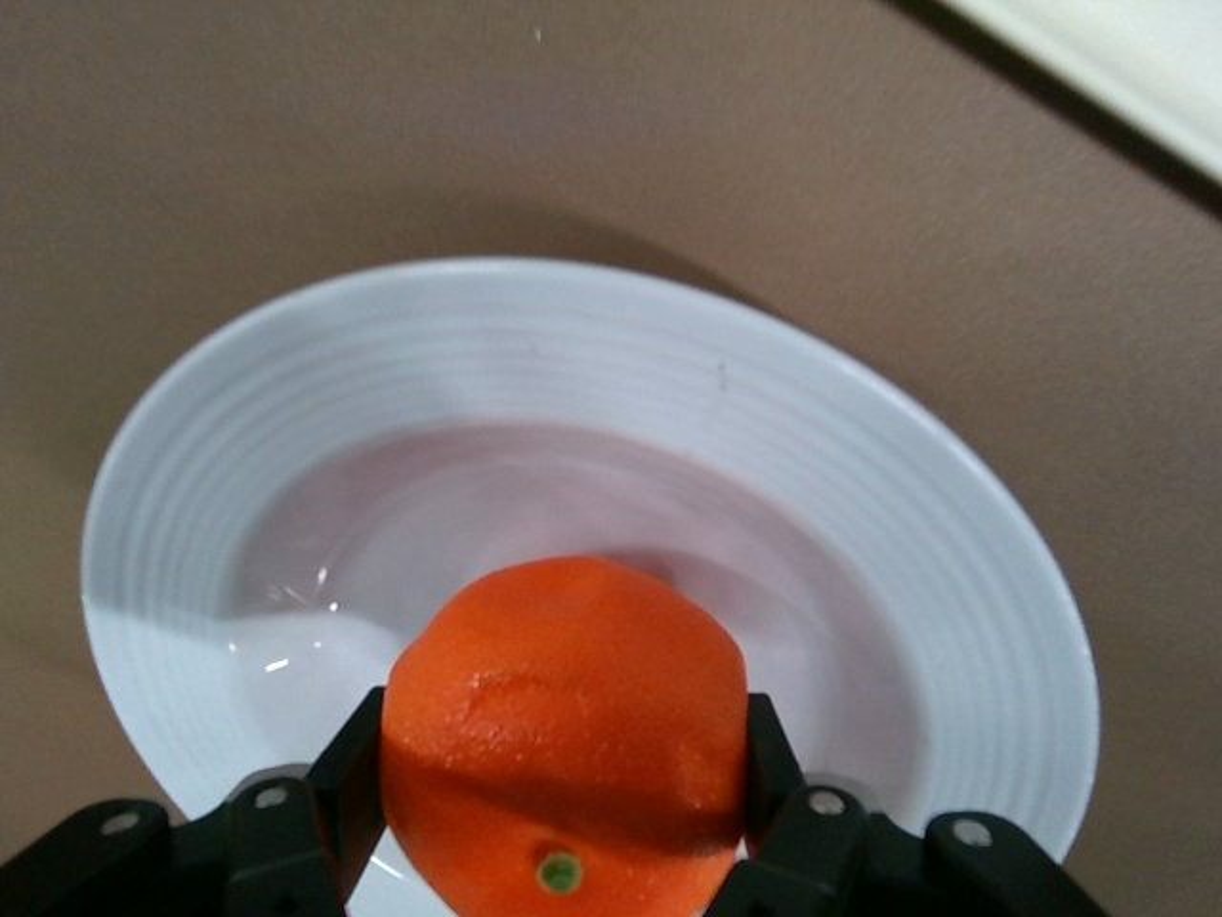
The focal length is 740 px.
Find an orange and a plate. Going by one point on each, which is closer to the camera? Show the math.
Orange: pixel (566, 705), depth ≈ 12.0 cm
Plate: pixel (401, 430), depth ≈ 14.6 cm
Compare the depths: 12.0 < 14.6
Answer: orange
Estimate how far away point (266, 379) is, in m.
0.134
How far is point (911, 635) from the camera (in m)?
0.146
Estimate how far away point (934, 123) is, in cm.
12.2
